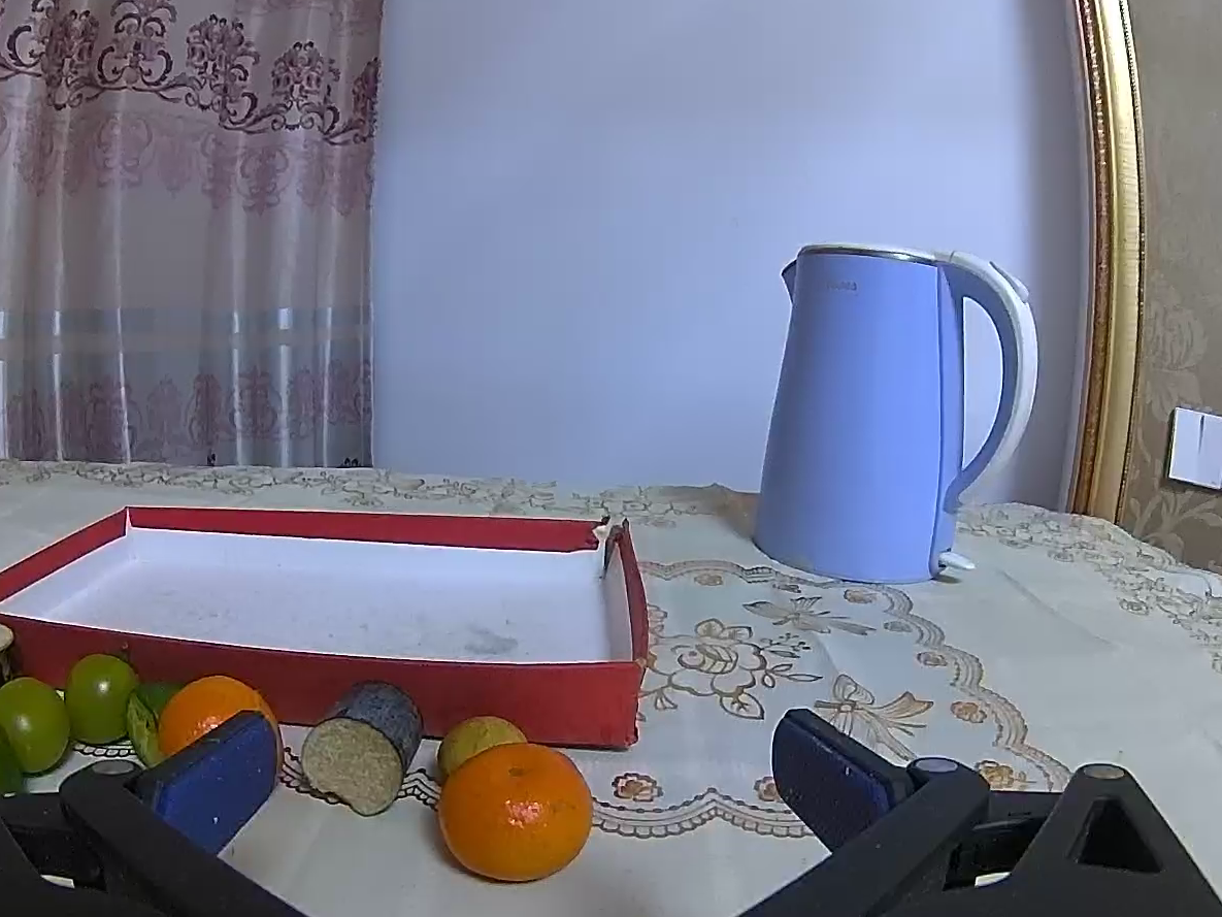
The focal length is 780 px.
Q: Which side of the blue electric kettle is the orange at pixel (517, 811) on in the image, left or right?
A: left
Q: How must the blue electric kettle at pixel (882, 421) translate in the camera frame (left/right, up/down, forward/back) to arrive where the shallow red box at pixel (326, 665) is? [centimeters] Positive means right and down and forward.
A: (-31.0, 12.3, -20.1)
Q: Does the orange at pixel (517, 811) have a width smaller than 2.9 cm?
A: No.
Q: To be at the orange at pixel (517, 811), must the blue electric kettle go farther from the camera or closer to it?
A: closer
